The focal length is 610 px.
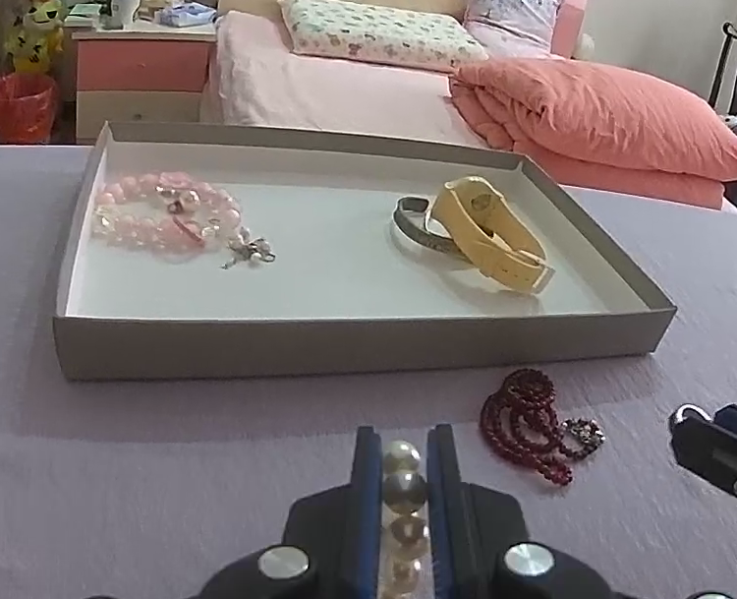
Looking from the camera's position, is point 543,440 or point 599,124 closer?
point 543,440

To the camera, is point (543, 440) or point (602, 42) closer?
point (543, 440)

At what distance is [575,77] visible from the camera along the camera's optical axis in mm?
1313

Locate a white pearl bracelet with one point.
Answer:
[401,541]

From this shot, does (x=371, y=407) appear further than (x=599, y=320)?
No

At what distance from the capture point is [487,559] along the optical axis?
0.257 feet

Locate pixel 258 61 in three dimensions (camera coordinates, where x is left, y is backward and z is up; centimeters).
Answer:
(31.1, -157.5, 66.0)

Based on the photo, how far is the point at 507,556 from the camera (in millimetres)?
75

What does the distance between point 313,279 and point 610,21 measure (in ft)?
8.879

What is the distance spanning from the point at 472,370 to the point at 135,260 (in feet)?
0.611

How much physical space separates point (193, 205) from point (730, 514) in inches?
13.59

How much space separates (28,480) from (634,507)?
0.252 m

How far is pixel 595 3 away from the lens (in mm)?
2355

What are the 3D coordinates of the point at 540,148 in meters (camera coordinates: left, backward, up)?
(-0.379, -1.271, 0.336)

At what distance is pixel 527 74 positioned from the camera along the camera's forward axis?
1316 millimetres

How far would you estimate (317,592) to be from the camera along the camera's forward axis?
0.239 ft

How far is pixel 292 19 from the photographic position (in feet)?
5.771

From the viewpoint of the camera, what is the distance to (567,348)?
1.007 feet
